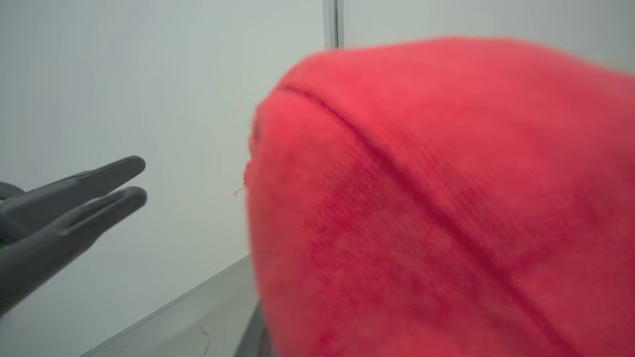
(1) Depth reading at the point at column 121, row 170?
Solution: 15.2 cm
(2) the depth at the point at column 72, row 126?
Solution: 40.0 cm
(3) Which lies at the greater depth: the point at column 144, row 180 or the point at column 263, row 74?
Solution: the point at column 263, row 74
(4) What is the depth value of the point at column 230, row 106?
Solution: 61.1 cm
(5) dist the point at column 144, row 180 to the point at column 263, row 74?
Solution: 38.7 cm
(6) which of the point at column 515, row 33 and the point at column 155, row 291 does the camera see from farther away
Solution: the point at column 155, row 291
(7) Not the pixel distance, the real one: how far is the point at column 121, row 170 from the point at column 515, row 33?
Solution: 70.7 cm
